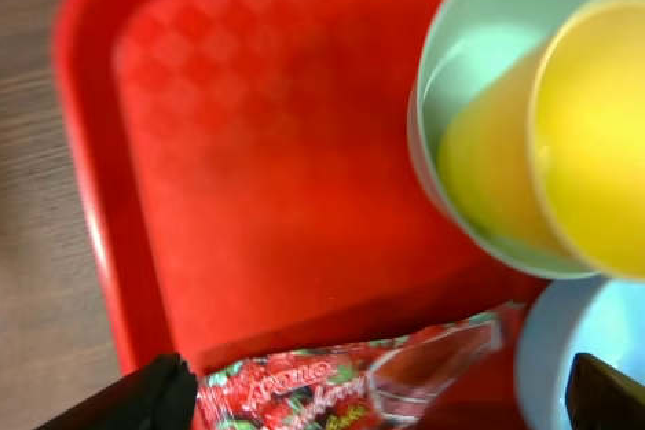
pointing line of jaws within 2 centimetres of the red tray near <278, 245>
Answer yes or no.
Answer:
no
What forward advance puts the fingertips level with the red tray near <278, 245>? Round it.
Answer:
Approximately 9 centimetres.
